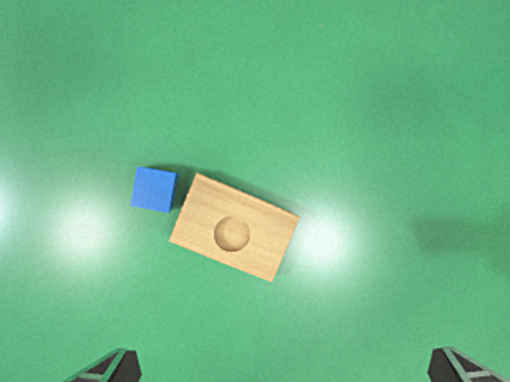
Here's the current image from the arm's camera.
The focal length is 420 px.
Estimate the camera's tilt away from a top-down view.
6°.
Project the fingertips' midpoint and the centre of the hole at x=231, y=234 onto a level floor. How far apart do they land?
1.0 centimetres.
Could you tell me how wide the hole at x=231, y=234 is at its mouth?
2.3 centimetres.
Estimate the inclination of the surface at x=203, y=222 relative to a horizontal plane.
0°.
